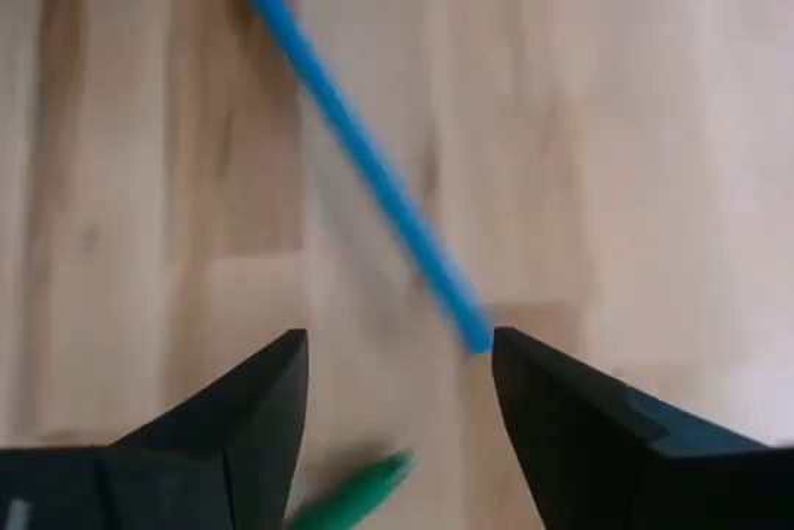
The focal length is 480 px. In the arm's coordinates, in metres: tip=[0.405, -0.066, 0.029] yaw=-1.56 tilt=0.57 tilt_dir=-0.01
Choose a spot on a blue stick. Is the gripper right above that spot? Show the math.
Blue stick: at (449, 284)
Spot straight below the gripper: (395, 351)
Gap right in the image ≈ 0.016 m
Gap up in the image ≈ 0.020 m
Image right, in the arm's axes = (cos(yaw), sin(yaw)) = (cos(-1.56), sin(-1.56)) = (0.011, -1.000)
Image up, in the arm's axes = (-sin(yaw), cos(yaw)) = (1.000, 0.011)
Move = gap right × image right + gap up × image up = 0.016 × (0.011, -1.000) + 0.020 × (1.000, 0.011) = (0.020, -0.016) m
New position = tip + move = (0.405, -0.066) + (0.020, -0.016) = (0.425, -0.082) m
Length of the move = √(0.020² + (-0.016)²) = 0.026 m
Lined up (within 0.02 m)? 0.026 ≥ 0.02, so no
